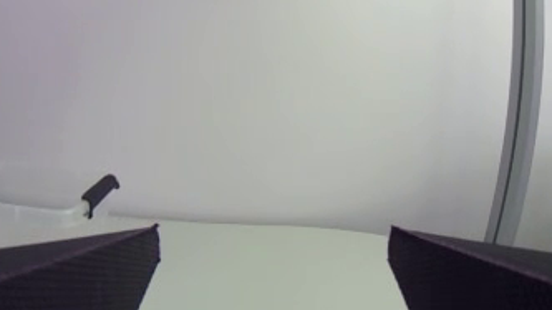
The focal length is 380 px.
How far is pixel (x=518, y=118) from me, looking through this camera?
About 24.6 inches.

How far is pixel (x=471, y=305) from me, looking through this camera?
About 2.8 inches.

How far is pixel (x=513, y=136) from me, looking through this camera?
About 25.1 inches.

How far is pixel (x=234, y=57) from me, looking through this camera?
About 30.3 inches.

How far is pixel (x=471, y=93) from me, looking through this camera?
About 33.3 inches.

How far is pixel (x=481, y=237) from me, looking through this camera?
About 36.9 inches.

